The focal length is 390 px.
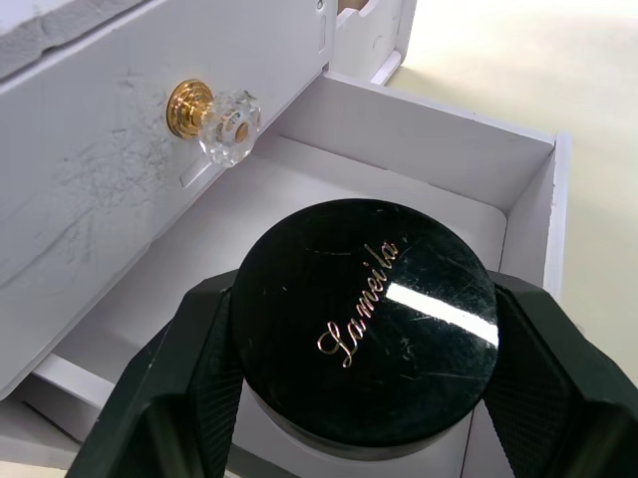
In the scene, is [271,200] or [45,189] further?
[271,200]

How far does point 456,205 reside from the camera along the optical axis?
17.4 centimetres

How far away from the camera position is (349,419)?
0.06m

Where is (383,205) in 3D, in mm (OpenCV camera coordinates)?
(13, -7, 81)

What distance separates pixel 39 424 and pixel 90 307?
1.41 inches

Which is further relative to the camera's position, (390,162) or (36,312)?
(390,162)

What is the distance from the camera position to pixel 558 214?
0.12m

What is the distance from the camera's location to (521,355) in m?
0.07

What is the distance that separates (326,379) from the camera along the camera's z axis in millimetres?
63

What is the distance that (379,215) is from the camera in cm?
8.0

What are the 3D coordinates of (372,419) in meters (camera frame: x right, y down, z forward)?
(0.008, 0.028, 0.060)

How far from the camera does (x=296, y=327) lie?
6.8cm

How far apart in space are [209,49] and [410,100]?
0.09 m

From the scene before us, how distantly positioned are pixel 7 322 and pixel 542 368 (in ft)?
0.31

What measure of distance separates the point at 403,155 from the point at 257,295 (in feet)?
0.40

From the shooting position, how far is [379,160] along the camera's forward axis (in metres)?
0.18

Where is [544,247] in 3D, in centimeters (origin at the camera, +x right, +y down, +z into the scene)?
(6.6, 0.3, 11.4)

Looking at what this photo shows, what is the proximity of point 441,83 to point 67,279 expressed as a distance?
0.24 m

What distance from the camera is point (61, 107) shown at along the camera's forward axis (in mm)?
66

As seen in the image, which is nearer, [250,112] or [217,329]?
[217,329]

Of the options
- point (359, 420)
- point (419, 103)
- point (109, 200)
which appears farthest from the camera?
point (419, 103)

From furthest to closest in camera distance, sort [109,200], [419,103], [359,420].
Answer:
[419,103] → [109,200] → [359,420]

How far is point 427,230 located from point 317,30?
9.7cm
